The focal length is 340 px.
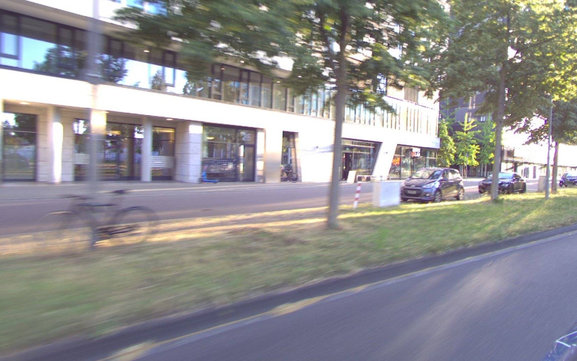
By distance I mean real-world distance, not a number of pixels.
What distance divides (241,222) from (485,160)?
173 feet

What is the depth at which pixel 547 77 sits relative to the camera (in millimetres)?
13822

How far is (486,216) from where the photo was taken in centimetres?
919

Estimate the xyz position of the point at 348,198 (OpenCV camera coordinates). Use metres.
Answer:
(2.70, 0.78, 15.52)

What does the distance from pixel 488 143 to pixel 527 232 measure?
48258 mm

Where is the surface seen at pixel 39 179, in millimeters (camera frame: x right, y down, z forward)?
(-11920, -57, 16545)

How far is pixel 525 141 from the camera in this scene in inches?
705

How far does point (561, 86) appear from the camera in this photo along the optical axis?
43.0 feet

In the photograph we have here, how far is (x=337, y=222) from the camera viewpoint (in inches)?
291

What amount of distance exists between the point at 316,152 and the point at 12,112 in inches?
696

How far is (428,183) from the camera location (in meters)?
14.4

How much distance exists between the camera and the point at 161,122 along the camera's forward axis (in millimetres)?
20100

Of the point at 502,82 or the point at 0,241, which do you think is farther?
the point at 502,82

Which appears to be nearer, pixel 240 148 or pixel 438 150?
pixel 240 148

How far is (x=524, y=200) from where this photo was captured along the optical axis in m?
14.1

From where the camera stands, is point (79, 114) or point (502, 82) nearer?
point (502, 82)

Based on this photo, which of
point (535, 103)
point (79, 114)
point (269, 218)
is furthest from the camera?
point (79, 114)

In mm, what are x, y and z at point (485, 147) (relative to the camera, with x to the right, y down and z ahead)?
(28973, -4629, 50108)

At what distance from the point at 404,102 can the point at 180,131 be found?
2220 centimetres

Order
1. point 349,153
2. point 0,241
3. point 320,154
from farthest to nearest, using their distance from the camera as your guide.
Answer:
point 349,153 > point 320,154 > point 0,241

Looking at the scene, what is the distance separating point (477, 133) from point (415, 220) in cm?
5297

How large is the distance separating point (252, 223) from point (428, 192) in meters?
9.34

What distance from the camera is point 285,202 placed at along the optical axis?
1296 cm
